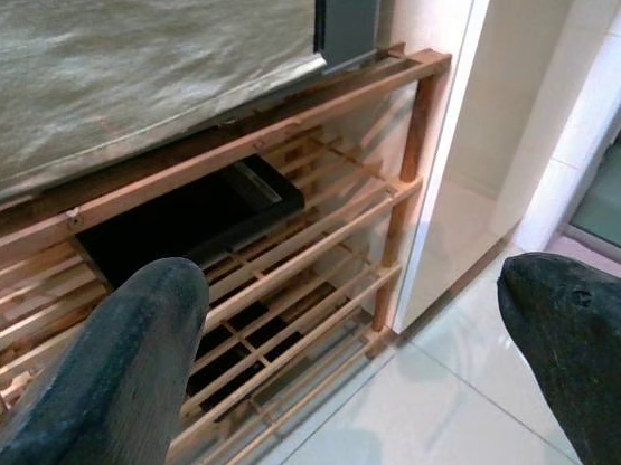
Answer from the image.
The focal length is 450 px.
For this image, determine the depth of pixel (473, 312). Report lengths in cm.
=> 101.4 centimetres
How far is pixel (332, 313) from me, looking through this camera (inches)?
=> 30.4 inches
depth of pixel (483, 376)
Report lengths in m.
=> 0.895 metres
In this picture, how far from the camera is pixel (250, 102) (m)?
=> 0.378 metres
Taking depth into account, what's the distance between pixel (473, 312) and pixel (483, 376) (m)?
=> 0.163 metres
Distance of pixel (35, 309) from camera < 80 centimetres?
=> yes
